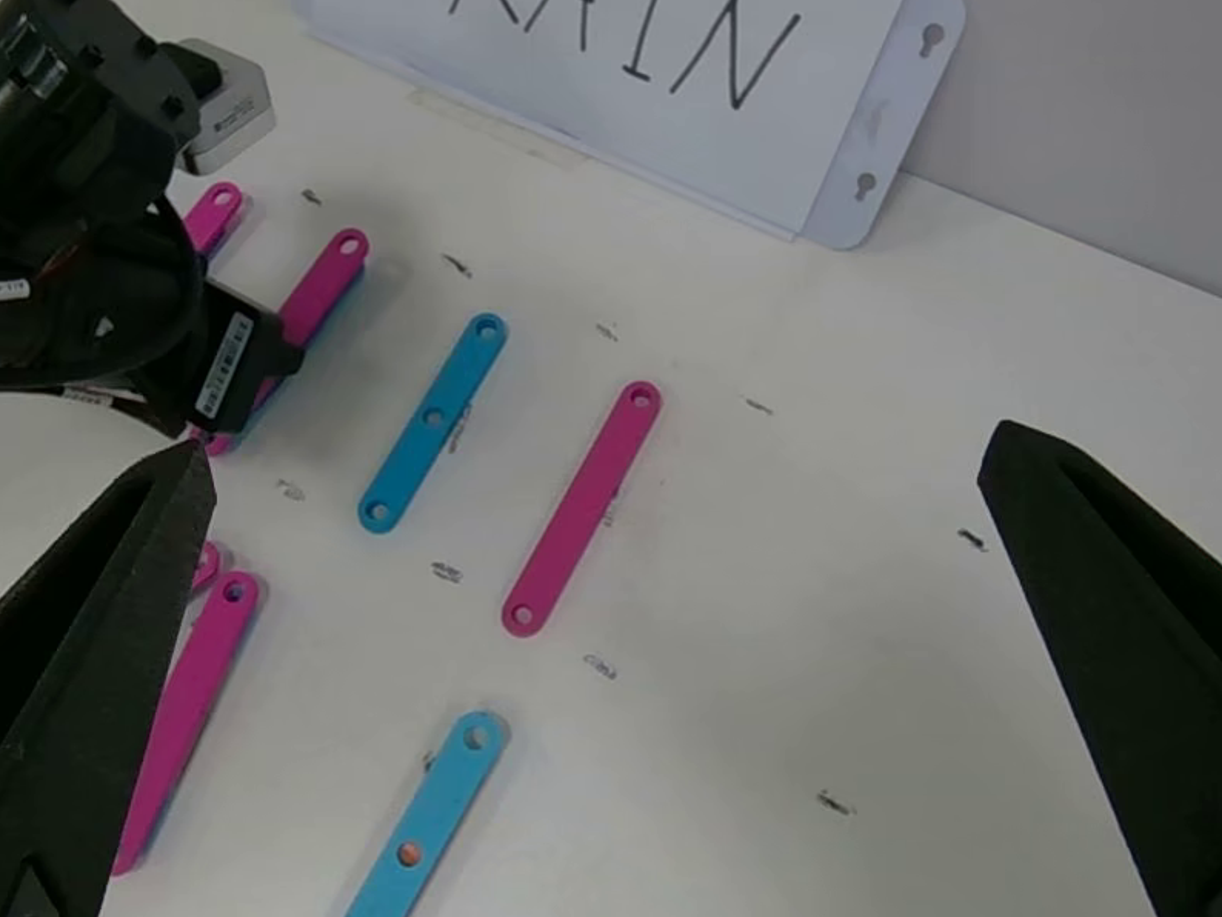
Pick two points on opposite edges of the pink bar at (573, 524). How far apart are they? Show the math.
True span ≈ 12.9 cm
Opposite edges: (513, 634), (650, 385)
Apparent span = √((650 − 513)² + (634 − 385)²) = 284 px
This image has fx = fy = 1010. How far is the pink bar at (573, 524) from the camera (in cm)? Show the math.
Distance from the camera = focal length × true span / apparent span = 1010 × 12.9 / 284 = 45.9 cm
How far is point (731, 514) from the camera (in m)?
0.43
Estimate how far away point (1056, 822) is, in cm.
37.8
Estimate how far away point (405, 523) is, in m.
0.44
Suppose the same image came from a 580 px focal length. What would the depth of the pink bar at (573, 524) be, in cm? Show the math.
Distance from the camera = focal length × true span / apparent span = 580 × 12.9 / 284 = 26.3 cm
